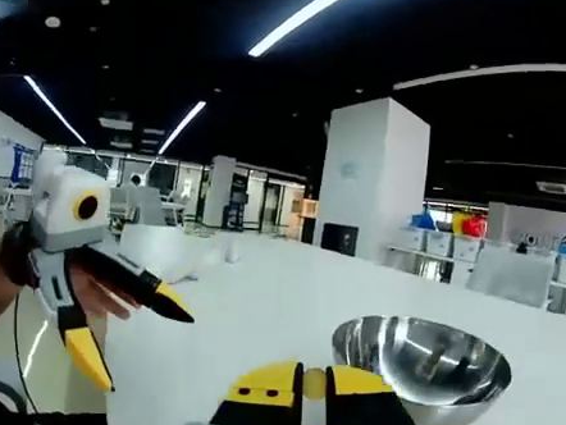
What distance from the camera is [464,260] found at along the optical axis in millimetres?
2005

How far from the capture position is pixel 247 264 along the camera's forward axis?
0.965 metres

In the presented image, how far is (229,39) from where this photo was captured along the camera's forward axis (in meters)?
2.522

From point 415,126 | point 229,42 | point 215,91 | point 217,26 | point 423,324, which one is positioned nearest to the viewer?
point 423,324

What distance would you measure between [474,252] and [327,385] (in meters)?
2.478

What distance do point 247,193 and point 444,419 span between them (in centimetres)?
591.7

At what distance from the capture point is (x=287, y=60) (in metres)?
2.866

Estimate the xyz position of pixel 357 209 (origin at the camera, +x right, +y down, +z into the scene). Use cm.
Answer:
(88.0, -4.4, 310.4)

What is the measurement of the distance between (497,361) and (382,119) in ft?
10.603

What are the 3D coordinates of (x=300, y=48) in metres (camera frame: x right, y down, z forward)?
(0.142, -1.815, 2.574)

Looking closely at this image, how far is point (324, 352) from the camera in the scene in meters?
0.386

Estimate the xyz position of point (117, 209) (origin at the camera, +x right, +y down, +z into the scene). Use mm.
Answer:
(-3331, -127, 4683)

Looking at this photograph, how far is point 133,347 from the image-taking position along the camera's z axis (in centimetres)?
30.0

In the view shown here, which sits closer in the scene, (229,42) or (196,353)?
(196,353)

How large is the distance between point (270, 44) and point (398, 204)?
2.321 m

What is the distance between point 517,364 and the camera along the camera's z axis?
0.968ft

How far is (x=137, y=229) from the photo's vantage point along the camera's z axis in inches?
53.74

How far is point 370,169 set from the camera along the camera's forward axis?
3030 millimetres

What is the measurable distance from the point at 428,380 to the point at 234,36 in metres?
3.172

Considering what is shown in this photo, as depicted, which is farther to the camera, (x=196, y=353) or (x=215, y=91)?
(x=215, y=91)

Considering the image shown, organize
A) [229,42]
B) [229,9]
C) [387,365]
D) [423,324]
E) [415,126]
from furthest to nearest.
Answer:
[415,126], [229,42], [229,9], [423,324], [387,365]

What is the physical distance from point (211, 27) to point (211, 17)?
178 millimetres

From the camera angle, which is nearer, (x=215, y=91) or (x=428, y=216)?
(x=428, y=216)
